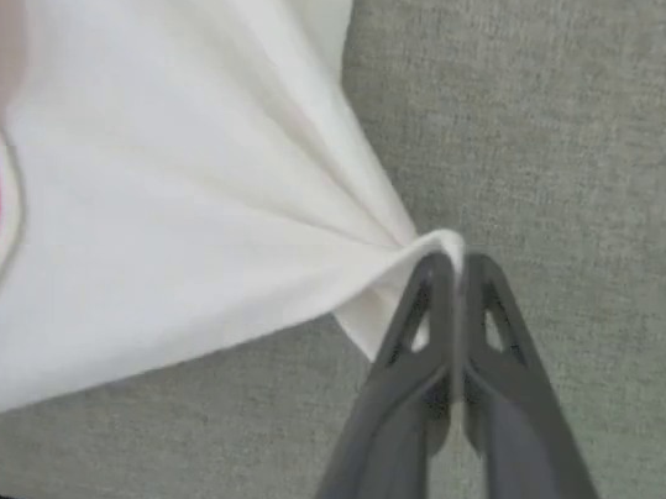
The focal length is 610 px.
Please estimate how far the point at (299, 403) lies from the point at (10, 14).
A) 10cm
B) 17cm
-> A) 10cm
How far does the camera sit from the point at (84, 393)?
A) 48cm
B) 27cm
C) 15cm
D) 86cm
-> C) 15cm
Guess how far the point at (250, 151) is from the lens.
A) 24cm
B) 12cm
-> B) 12cm
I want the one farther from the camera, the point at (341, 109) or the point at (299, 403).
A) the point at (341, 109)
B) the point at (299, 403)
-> B) the point at (299, 403)
